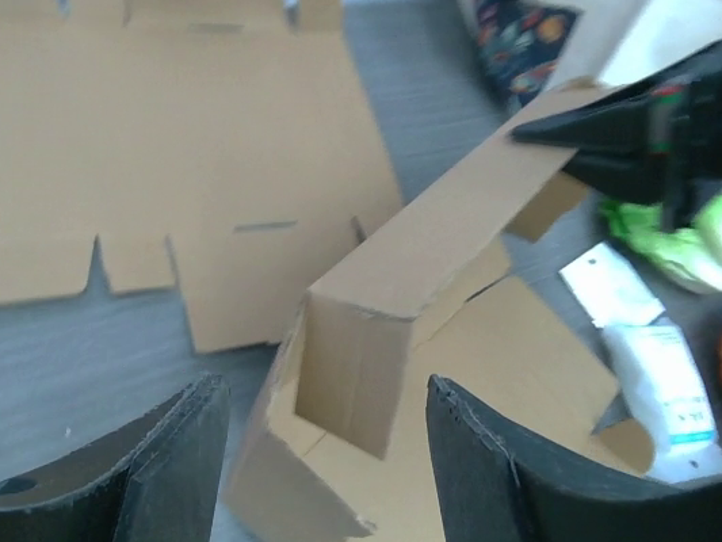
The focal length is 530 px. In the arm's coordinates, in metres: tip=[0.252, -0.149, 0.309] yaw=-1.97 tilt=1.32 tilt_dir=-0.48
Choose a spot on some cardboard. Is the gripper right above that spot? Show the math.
Cardboard: at (188, 130)
Going straight down, the gripper lands at: (223, 502)
Gap right in the image ~ -0.063 m
Gap up in the image ~ 0.345 m
Image right, in the arm's axes = (cos(yaw), sin(yaw)) = (cos(-1.97), sin(-1.97)) = (-0.389, -0.921)
Image up, in the arm's axes = (-sin(yaw), cos(yaw)) = (0.921, -0.389)
Move = gap right * image right + gap up * image up = -0.063 * (-0.389, -0.921) + 0.345 * (0.921, -0.389) = (0.342, -0.076) m
Target = tip + move = (0.252, -0.149) + (0.342, -0.076) = (0.594, -0.225) m
Distance to move = sqrt(0.342**2 + (-0.076)**2) = 0.350 m
Lined up (within 0.02 m)? 0.350 >= 0.02, so no
